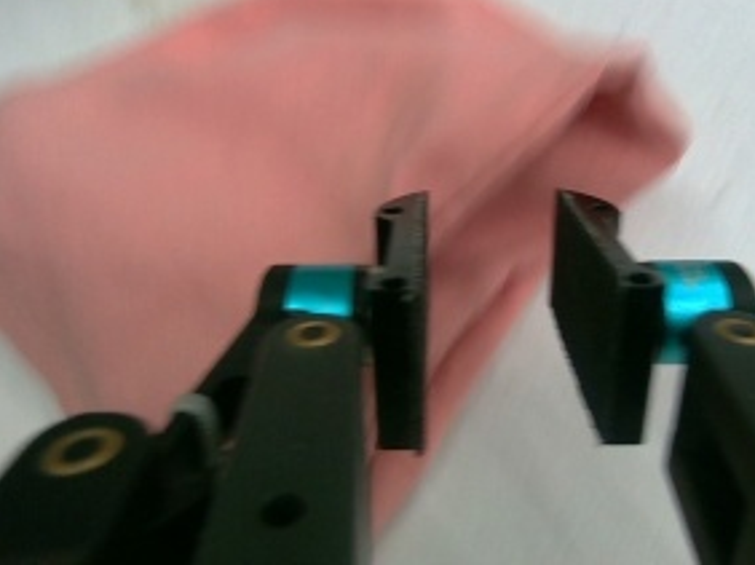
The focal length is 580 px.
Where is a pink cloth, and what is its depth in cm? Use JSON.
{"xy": [175, 170], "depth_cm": 15.0}
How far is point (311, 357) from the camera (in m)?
0.07
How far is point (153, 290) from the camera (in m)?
0.14
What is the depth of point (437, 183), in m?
0.14
